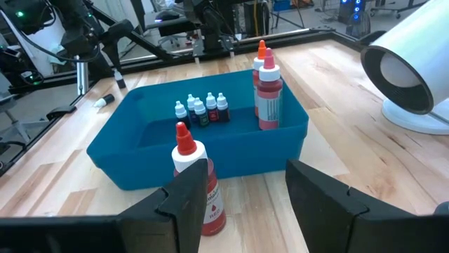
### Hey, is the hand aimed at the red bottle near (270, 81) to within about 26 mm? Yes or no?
no

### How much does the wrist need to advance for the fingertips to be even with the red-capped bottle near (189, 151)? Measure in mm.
roughly 62 mm

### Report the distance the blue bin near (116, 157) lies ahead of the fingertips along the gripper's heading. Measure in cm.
roughly 11.9 cm

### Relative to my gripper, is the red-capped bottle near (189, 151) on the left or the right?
left

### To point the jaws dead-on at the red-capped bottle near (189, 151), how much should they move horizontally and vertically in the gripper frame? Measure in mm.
left 38 mm; down 23 mm

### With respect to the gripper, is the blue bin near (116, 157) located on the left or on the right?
left

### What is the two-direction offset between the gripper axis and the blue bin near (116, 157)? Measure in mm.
left 127 mm; down 59 mm

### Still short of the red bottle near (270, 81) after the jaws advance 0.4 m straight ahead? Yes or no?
no

